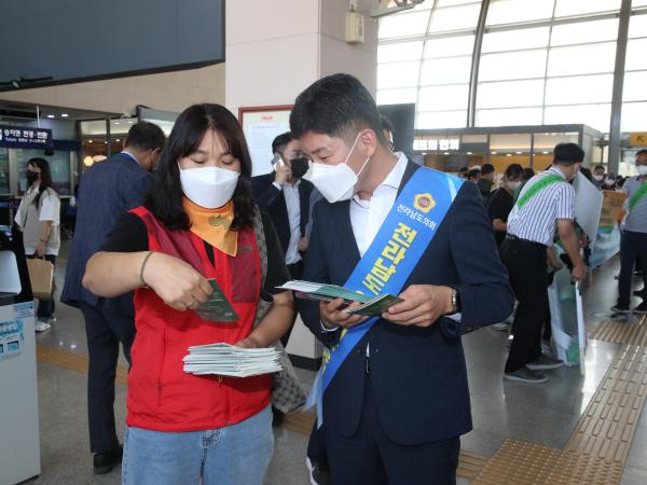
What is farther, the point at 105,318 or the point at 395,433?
the point at 105,318

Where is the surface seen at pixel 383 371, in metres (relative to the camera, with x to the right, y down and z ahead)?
(0.16, 0.35, 1.54)

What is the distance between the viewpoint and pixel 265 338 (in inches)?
61.6

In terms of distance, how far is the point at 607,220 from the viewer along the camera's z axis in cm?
899

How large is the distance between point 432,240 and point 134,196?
1748mm

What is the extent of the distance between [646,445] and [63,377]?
400cm

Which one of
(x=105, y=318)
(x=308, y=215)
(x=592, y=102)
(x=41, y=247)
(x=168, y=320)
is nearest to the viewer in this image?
(x=168, y=320)

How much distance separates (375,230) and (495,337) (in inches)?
179

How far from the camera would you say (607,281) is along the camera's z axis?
9.21 metres

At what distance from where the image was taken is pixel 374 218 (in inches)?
65.1

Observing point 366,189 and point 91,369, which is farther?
point 91,369

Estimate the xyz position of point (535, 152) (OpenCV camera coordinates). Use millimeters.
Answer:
(5818, -2472, 15734)

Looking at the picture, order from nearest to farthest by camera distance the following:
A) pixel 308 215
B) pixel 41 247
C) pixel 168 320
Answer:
pixel 168 320 < pixel 308 215 < pixel 41 247

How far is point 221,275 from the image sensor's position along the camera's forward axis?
1.52 metres

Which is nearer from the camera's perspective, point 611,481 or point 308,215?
point 611,481

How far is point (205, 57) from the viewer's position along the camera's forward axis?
5.25 m

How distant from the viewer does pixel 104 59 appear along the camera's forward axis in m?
6.62

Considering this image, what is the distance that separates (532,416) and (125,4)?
5720mm

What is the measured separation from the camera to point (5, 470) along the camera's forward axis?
2.71 metres

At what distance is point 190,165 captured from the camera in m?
1.55

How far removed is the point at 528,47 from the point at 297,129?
2030 centimetres

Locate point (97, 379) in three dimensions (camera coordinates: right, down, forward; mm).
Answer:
(-1173, 714, 2977)

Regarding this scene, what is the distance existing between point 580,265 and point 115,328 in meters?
3.36
